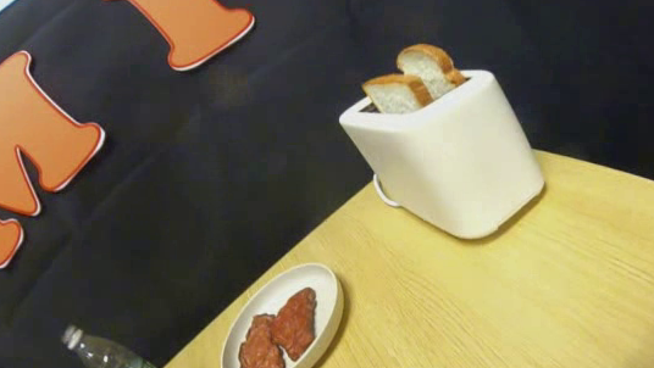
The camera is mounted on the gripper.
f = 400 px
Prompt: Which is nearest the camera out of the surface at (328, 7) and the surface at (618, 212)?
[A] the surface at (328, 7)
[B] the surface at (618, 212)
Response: [B]

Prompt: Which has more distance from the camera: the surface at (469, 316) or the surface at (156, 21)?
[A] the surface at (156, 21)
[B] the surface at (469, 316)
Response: [A]

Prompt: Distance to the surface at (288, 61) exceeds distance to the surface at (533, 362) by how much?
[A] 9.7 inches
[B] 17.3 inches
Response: [B]

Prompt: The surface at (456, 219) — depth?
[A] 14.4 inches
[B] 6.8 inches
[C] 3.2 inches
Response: [A]

